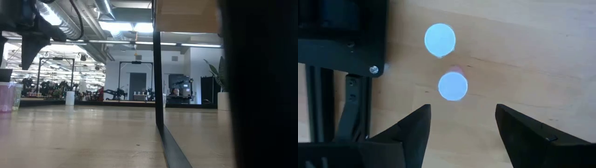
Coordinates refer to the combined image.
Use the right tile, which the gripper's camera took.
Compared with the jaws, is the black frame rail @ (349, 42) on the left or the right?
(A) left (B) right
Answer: (A) left
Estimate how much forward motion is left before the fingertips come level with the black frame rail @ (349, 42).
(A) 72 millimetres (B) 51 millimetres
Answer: (A) 72 millimetres
